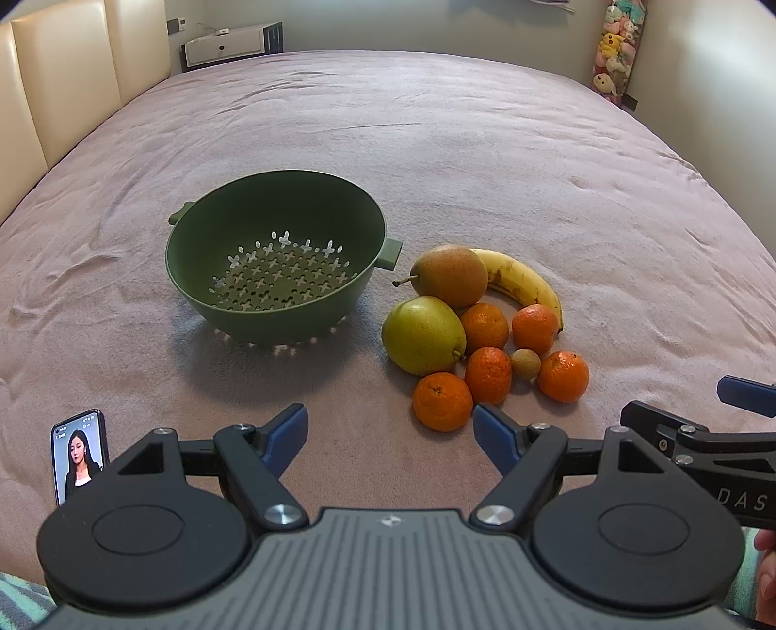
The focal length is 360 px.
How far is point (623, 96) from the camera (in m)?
1.744
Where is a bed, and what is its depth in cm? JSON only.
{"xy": [436, 145], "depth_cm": 58.5}
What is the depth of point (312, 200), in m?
0.368
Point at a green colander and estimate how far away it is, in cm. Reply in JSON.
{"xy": [276, 256], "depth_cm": 38.4}
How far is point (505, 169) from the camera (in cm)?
54.1
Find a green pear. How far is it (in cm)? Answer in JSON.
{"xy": [422, 334], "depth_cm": 27.7}
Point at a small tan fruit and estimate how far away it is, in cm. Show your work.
Pixel: (525, 364)
Opposite edges: (523, 348), (529, 380)
Size in pixels = √((529 - 523)² + (380 - 348)²) = 33 px
Physical size ≈ 2.7 cm
Distance from the camera = focal length × physical size / size in pixels = 360 × 2.7 / 33 = 29.5 cm
